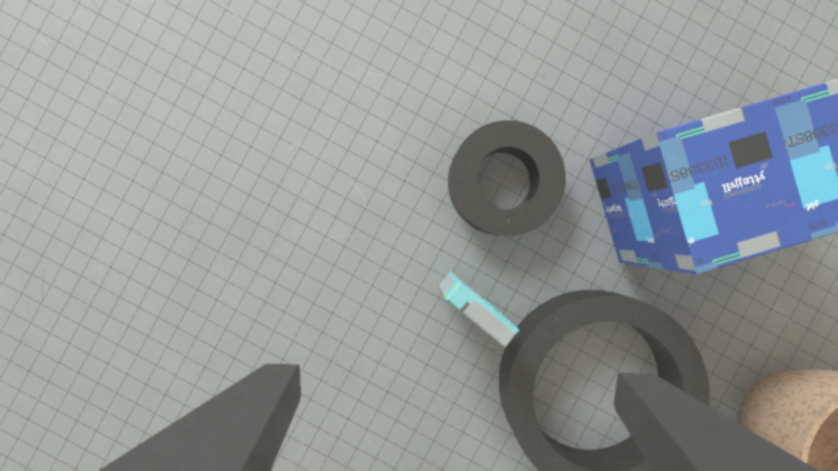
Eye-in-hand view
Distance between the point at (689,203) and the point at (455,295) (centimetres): 10cm
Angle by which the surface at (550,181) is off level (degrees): 0 degrees
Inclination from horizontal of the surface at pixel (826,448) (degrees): 0 degrees
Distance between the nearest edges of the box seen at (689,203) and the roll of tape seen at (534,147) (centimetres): 2cm
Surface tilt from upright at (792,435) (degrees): 3 degrees
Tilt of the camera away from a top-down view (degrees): 1 degree
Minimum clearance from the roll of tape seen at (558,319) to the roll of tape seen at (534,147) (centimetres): 4cm
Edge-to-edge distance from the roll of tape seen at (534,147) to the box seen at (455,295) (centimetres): 3cm
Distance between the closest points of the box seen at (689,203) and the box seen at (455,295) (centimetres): 7cm
